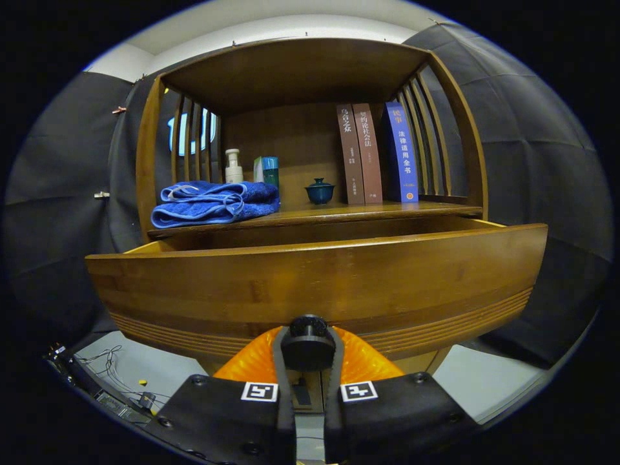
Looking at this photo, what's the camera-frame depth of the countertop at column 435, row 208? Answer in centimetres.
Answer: 25.7
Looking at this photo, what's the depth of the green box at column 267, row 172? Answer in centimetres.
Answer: 46.8
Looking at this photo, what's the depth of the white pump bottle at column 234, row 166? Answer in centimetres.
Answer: 47.0
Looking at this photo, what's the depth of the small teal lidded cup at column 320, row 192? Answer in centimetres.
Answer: 48.0
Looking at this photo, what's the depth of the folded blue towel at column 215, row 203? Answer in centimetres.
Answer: 26.4
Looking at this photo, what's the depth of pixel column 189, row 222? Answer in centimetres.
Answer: 26.7
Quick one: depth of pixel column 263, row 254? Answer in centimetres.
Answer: 12.0
